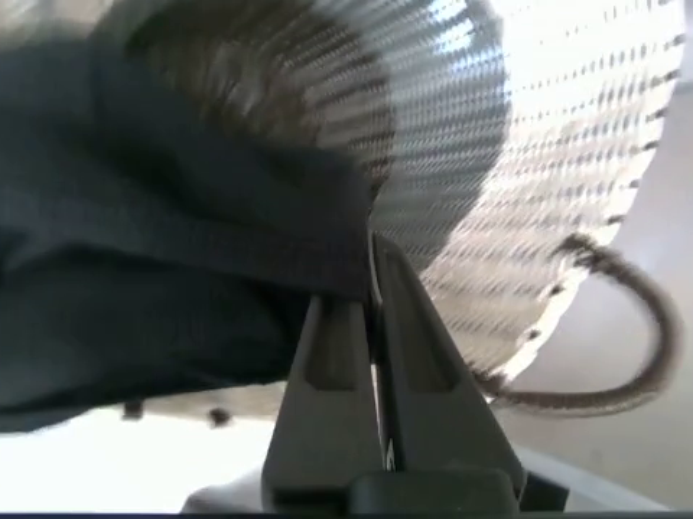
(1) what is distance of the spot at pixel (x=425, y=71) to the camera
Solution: 52.4 cm
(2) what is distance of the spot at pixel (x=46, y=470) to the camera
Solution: 52.8 cm
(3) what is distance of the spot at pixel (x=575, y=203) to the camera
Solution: 36.6 cm
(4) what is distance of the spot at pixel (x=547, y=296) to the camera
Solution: 30.3 cm
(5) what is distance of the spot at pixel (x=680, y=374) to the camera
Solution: 79.6 cm
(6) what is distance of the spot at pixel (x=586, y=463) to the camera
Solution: 84.5 cm
